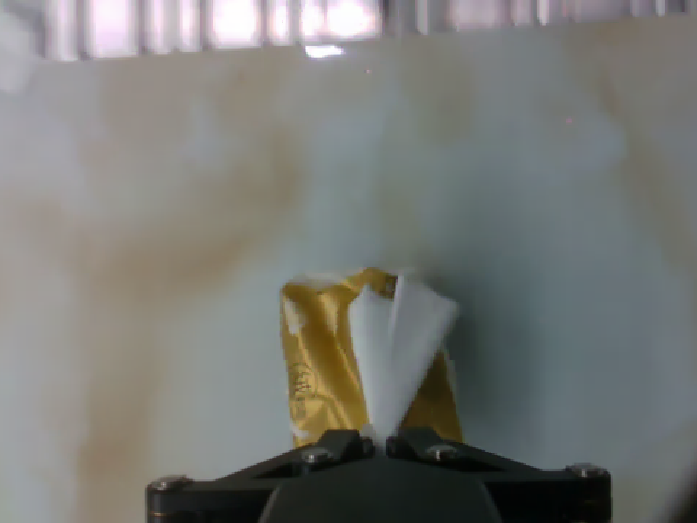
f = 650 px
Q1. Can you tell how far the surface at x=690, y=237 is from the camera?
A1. 42.1 cm

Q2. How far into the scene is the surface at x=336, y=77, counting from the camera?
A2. 42.7 cm

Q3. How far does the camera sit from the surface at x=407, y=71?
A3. 42.6 cm

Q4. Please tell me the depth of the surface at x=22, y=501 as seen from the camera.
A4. 43.3 cm

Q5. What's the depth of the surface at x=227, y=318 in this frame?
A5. 43.0 cm

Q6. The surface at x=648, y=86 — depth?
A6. 42.2 cm

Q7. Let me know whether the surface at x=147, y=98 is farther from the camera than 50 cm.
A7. no

